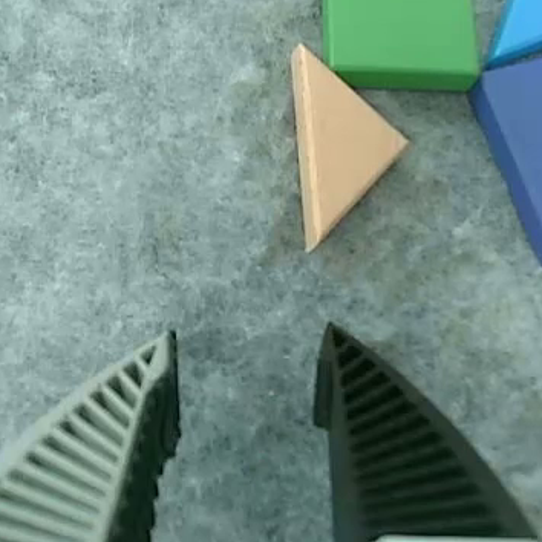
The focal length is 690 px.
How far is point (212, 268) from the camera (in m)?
0.153
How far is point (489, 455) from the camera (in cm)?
15.1
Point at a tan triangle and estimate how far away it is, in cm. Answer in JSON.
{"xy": [349, 144], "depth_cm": 15.3}
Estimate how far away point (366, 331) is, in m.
0.153
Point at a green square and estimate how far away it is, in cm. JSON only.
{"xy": [400, 29], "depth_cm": 16.1}
